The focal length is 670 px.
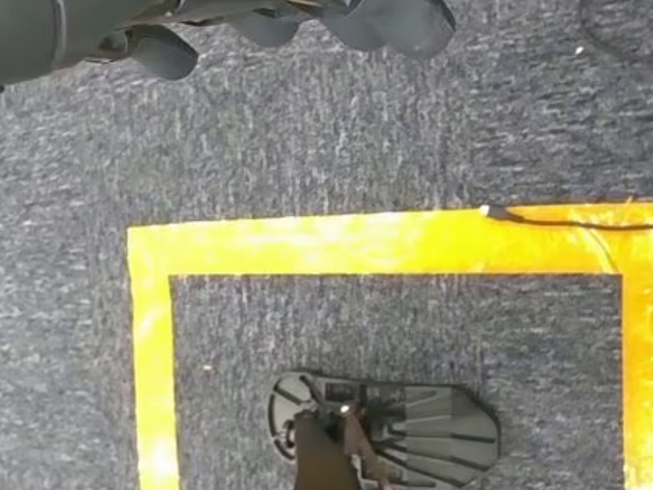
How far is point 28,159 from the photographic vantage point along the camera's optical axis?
0.841 meters

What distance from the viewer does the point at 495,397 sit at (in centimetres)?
60.7

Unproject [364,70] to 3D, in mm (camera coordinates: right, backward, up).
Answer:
(35, -648, 167)

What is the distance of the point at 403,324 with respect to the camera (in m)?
0.640

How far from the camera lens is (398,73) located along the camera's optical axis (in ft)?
2.079

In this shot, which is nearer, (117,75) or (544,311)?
(544,311)

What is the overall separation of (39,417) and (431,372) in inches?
21.23

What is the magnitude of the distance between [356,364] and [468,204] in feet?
0.618

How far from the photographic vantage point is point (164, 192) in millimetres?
752

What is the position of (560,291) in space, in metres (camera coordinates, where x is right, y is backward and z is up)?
(0.198, -0.583, -0.040)

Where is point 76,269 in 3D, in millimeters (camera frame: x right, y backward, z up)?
(-311, -816, -31)

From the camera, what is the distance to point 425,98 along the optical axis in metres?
0.624

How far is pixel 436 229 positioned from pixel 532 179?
0.094 m

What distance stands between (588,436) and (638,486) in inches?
2.08

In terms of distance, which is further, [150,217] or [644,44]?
[150,217]

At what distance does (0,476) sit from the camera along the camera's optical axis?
2.944 ft

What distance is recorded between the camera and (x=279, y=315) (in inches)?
27.42

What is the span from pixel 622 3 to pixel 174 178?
1.527 feet

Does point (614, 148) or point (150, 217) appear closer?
point (614, 148)

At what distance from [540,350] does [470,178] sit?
16.2 centimetres

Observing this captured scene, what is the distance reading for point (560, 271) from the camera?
582mm
